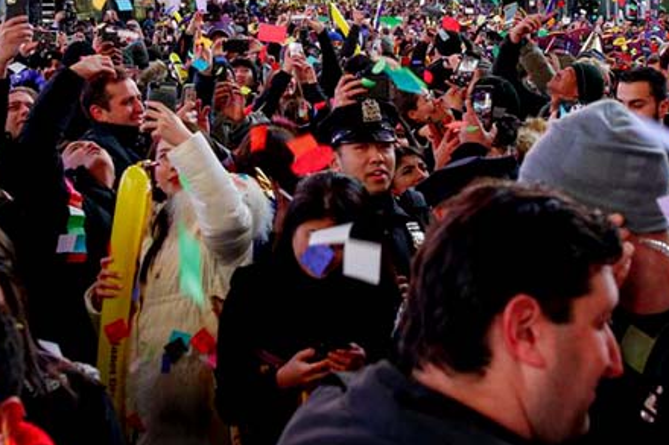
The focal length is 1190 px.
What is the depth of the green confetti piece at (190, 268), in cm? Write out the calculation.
Opposite edges: (186, 228), (194, 304)
True span ≈ 26.9 cm
Span in pixels = √((194 - 186)² + (304 - 228)²) = 76 px
Distance = focal length · true span / span in pixels = 1190 · 26.9 / 76 = 421.2 cm
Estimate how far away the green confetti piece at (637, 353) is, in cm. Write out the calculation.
Opposite edges: (642, 330), (627, 367)
True span ≈ 9.0 cm
Span in pixels = √((642 - 627)² + (367 - 330)²) = 40 px
Distance = focal length · true span / span in pixels = 1190 · 9.0 / 40 = 267.8 cm
